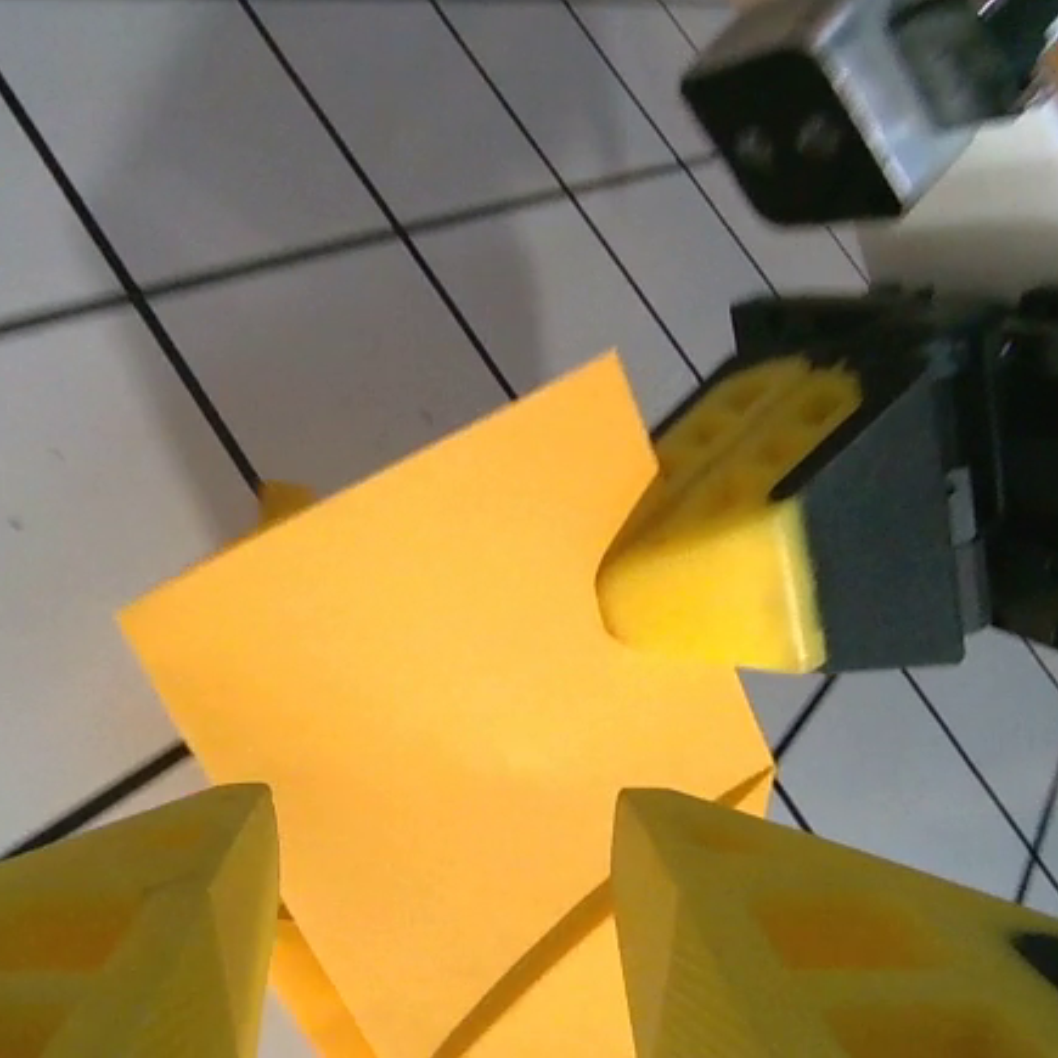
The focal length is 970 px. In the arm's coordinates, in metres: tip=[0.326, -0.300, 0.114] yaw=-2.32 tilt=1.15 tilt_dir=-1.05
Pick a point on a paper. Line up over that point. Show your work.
Paper: pixel (397, 660)
Going straight down, the gripper lands at: (99, 966)
Offset right in the image: about 0.026 m
Offset up in the image: about 0.045 m
Image right, in the arm's axes = (cos(yaw), sin(yaw)) = (cos(-2.32), sin(-2.32)) = (-0.681, -0.732)
Image up, in the arm's axes = (-sin(yaw), cos(yaw)) = (0.732, -0.681)
Move = offset right * image right + offset up * image up = 0.026 * (-0.681, -0.732) + 0.045 * (0.732, -0.681) = (0.015, -0.050) m
New position = tip + move = (0.326, -0.300) + (0.015, -0.050) = (0.341, -0.350) m
Length of the move = sqrt(0.015^2 + (-0.050)^2) = 0.052 m
Lined up already (within 0.02 m)? 0.052 >= 0.02, so no
